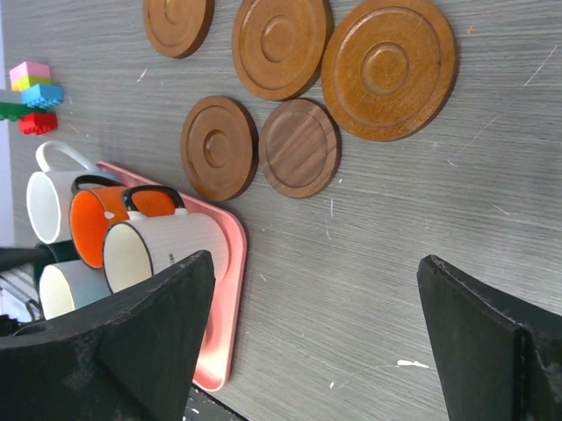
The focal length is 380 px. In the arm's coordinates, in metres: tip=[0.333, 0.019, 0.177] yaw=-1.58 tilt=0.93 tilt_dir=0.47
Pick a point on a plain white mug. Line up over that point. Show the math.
Plain white mug: at (147, 243)
Going straight down, the gripper lands at: (433, 224)
Gap right in the picture ≈ -0.225 m
Gap up in the picture ≈ -0.022 m
Picture right, in the arm's axes = (cos(yaw), sin(yaw)) = (cos(-1.58), sin(-1.58)) = (-0.009, -1.000)
Picture up, in the arm's axes = (-sin(yaw), cos(yaw)) = (1.000, -0.009)
Move = gap right × picture right + gap up × picture up = -0.225 × (-0.009, -1.000) + (-0.022) × (1.000, -0.009) = (-0.020, 0.225) m
Goal = tip + move = (0.333, 0.019) + (-0.020, 0.225) = (0.313, 0.244) m
Length of the move = √((-0.020)² + 0.225²) = 0.226 m
Already lined up (within 0.02 m)? 0.226 ≥ 0.02, so no
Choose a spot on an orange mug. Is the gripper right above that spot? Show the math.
Orange mug: at (98, 208)
Going straight down, the gripper lands at: (433, 224)
Gap right in the picture ≈ -0.331 m
Gap up in the picture ≈ 0.005 m
Picture right, in the arm's axes = (cos(yaw), sin(yaw)) = (cos(-1.58), sin(-1.58)) = (-0.009, -1.000)
Picture up, in the arm's axes = (-sin(yaw), cos(yaw)) = (1.000, -0.009)
Move = gap right × picture right + gap up × picture up = -0.331 × (-0.009, -1.000) + 0.005 × (1.000, -0.009) = (0.008, 0.331) m
Goal = tip + move = (0.333, 0.019) + (0.008, 0.331) = (0.341, 0.350) m
Length of the move = √(0.008² + 0.331²) = 0.331 m
Lined up (within 0.02 m)? 0.331 ≥ 0.02, so no
